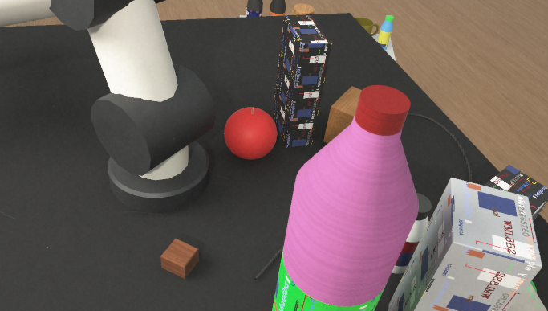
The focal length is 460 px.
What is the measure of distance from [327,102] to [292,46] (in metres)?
0.20

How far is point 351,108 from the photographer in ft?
2.27

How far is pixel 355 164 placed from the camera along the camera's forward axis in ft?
0.92

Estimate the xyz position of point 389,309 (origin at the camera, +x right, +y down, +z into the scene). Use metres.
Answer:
(0.129, 0.172, 0.508)

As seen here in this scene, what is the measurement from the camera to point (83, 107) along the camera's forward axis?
74.1 centimetres

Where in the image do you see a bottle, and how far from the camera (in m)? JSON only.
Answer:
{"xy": [345, 231], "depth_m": 0.290}

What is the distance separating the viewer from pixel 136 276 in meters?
0.52

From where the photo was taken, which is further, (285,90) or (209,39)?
(209,39)

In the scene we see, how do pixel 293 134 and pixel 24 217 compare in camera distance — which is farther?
pixel 293 134

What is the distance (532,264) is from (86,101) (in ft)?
2.20

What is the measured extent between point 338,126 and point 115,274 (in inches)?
14.82

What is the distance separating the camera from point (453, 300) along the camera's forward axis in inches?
14.73

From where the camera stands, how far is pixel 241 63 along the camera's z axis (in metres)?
0.89

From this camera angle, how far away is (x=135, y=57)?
495 mm

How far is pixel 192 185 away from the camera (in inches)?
23.22

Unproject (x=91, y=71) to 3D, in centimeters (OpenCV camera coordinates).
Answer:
(-32.1, -14.7, 81.9)

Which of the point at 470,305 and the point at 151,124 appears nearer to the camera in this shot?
the point at 470,305

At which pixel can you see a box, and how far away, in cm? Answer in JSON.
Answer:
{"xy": [463, 271], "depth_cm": 34.9}

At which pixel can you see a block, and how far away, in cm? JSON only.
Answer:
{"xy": [180, 258], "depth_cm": 51.5}

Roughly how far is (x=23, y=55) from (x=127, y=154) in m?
0.44
